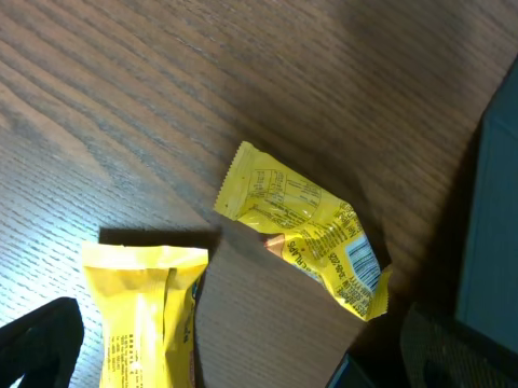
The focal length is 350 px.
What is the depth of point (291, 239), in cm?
18.9
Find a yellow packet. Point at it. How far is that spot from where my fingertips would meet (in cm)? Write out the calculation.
Where the fingertips would meet: pixel (236, 318), depth ≈ 9.5 cm
Yellow packet: pixel (270, 198), depth ≈ 16.5 cm
Ahead = object depth - fingertip depth = 16.5 - 9.5 = 7.0 cm
Right of the fingertips ≈ 1.5 cm
Down from the fingertips ≈ -3.2 cm
Straight-line distance = √(ahead² + right² + down²) = √(7.0² + 1.5² + (-3.2)²) = 7.8 cm
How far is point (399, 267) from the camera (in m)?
0.212
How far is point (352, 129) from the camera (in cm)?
20.2
